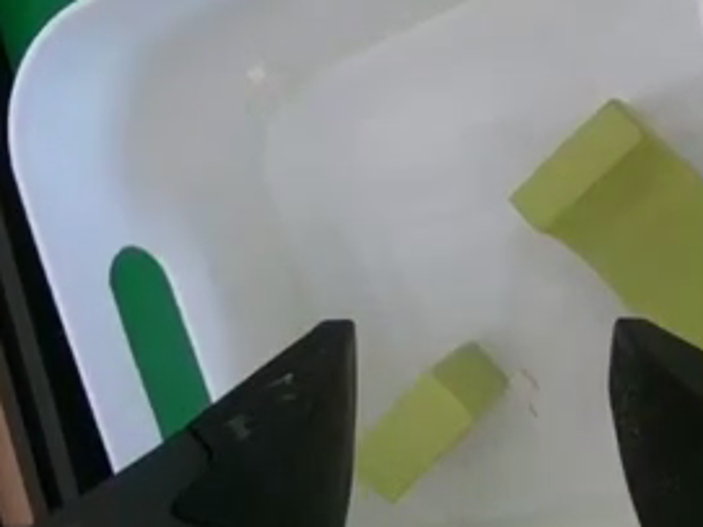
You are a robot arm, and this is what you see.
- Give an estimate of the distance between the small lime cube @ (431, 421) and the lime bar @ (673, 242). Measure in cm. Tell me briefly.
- As the crow flies, the small lime cube @ (431, 421) to the lime bar @ (673, 242) is 6.5 centimetres.
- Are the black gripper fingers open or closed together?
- The gripper fingers are open, with a gap between them.
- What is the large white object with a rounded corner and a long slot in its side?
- It is a white tray or shallow bin.
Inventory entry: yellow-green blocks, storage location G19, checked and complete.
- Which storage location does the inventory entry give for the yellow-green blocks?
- The entry gives the storage location as G19.
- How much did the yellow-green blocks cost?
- The photo doesn't show what the blocks cost, so I can't tell.
